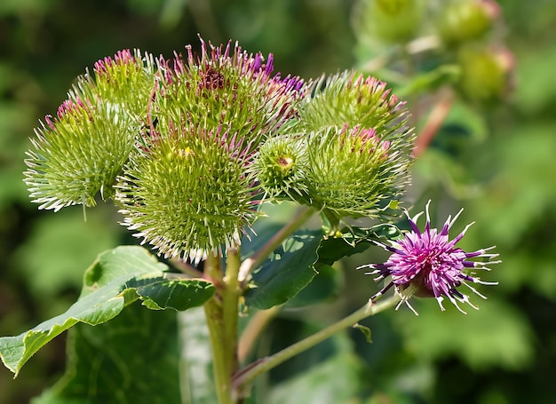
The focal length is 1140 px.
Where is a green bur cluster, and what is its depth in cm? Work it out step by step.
Pixel: (220, 145)
Edge pixels: (28, 153), (409, 145)
Span in the image = √((409 − 28)² + (153 − 145)²) = 381 px
Physical span ≈ 8.6 cm
Depth = focal length × physical span ÷ span in the image = 1140 × 8.6 ÷ 381 = 25.7 cm
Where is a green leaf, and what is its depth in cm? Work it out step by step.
Pixel: (309, 265)
Edge pixels: (245, 301), (391, 225)
Span in the image = √((391 − 245)² + (301 − 225)²) = 165 px
Physical span ≈ 3.8 cm
Depth = focal length × physical span ÷ span in the image = 1140 × 3.8 ÷ 165 = 26.3 cm
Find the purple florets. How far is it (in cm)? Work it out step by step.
Pixel: (431, 265)
Edge pixels: (361, 266), (496, 263)
Span in the image = √((496 − 361)² + (266 − 263)²) = 135 px
Physical span ≈ 2.9 cm
Depth = focal length × physical span ÷ span in the image = 1140 × 2.9 ÷ 135 = 24.5 cm
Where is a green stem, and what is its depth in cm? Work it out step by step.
Pixel: (309, 341)
Edge pixels: (233, 382), (398, 295)
Span in the image = √((398 − 233)² + (382 − 295)²) = 187 px
Physical span ≈ 4.3 cm
Depth = focal length × physical span ÷ span in the image = 1140 × 4.3 ÷ 187 = 26.2 cm
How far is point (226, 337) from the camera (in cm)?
27.0
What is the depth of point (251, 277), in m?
0.279
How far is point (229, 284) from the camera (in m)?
0.270
